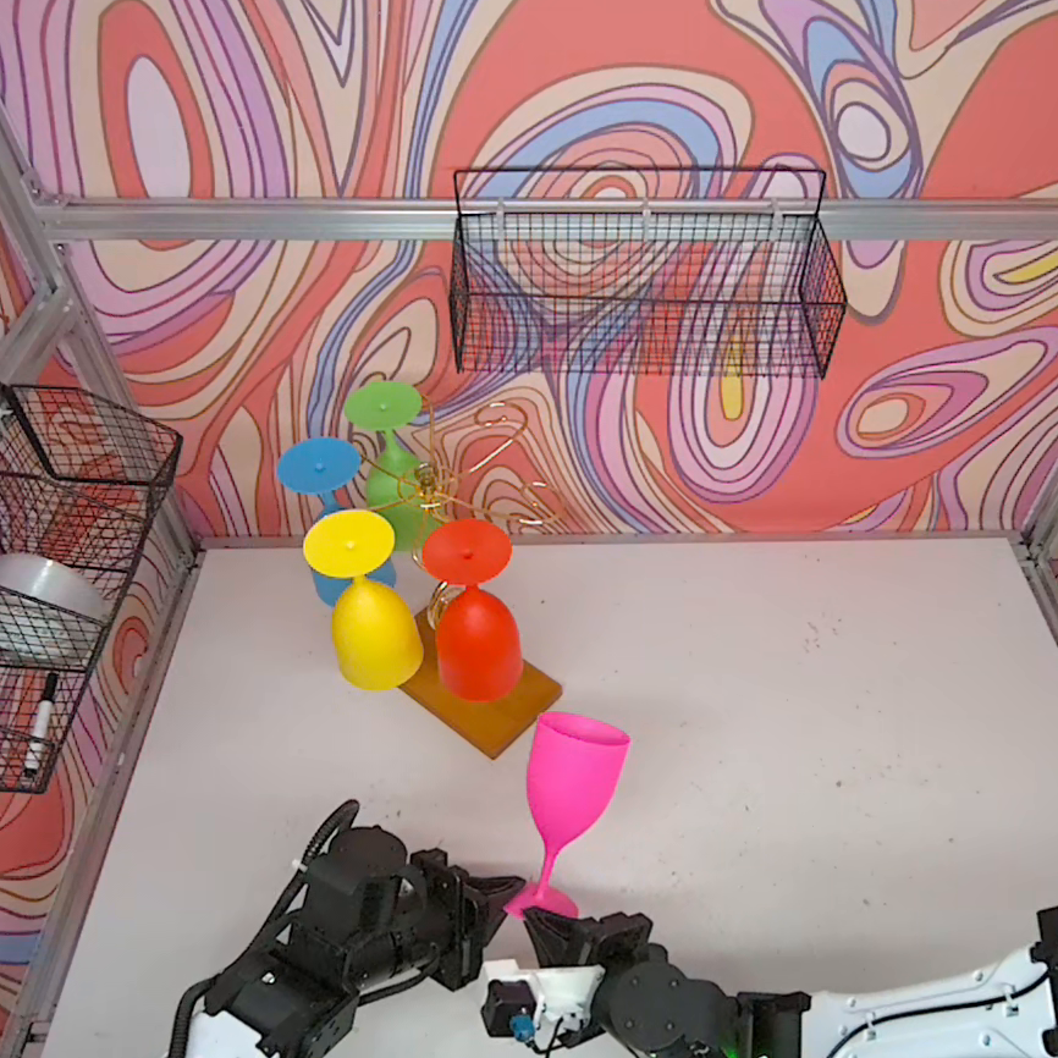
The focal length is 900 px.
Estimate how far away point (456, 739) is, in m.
1.03
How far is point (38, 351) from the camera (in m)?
0.88
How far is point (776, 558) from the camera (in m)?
1.22
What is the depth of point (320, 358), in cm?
106.6
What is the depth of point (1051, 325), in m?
1.05
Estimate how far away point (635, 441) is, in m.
1.17
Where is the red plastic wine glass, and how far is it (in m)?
(478, 654), 0.846 m
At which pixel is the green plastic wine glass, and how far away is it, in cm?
(395, 486), 83.8 cm
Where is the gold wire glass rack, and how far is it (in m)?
(430, 494), 0.838 m
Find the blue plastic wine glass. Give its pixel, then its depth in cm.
(321, 467), 82.4 cm
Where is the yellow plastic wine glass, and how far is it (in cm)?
(378, 642), 82.8 cm
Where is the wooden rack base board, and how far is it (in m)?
(495, 726), 1.027 m
